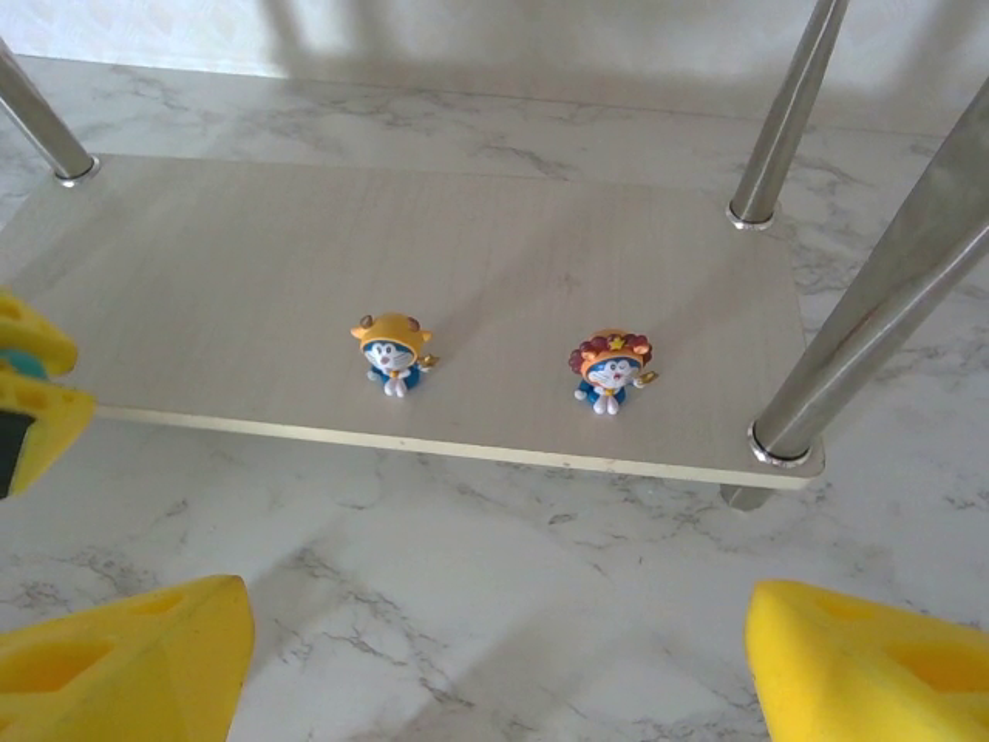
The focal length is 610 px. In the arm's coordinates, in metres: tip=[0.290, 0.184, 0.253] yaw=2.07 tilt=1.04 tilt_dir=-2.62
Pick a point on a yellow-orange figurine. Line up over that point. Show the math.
Yellow-orange figurine: at (391, 351)
Where the gripper would land: (517, 738)
Error right in the image ≈ -0.055 m
Error up in the image ≈ 0.151 m
Image right, in the arm's axes = (cos(yaw), sin(yaw)) = (cos(2.07), sin(2.07)) = (-0.479, 0.878)
Image up, in the arm's axes = (-sin(yaw), cos(yaw)) = (-0.878, -0.479)
Move = error right * image right + error up * image up = -0.055 * (-0.479, 0.878) + 0.151 * (-0.878, -0.479) = (-0.106, -0.121) m
Goal = tip + move = (0.290, 0.184) + (-0.106, -0.121) = (0.184, 0.063) m
Length of the move = sqrt((-0.106)^2 + (-0.121)^2) = 0.161 m
Lined up to begin with (within 0.02 m)? 0.161 >= 0.02, so no
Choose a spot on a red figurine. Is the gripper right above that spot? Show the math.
Red figurine: at (611, 371)
Where the gripper would land: (517, 738)
Error right in the image ≈ 0.046 m
Error up in the image ≈ 0.139 m
Image right, in the arm's axes = (cos(yaw), sin(yaw)) = (cos(2.07), sin(2.07)) = (-0.479, 0.878)
Image up, in the arm's axes = (-sin(yaw), cos(yaw)) = (-0.878, -0.479)
Move = error right * image right + error up * image up = 0.046 * (-0.479, 0.878) + 0.139 * (-0.878, -0.479) = (-0.144, -0.026) m
Goal = tip + move = (0.290, 0.184) + (-0.144, -0.026) = (0.146, 0.158) m
Length of the move = sqrt((-0.144)^2 + (-0.026)^2) = 0.146 m
Lined up (within 0.02 m)? 0.146 >= 0.02, so no
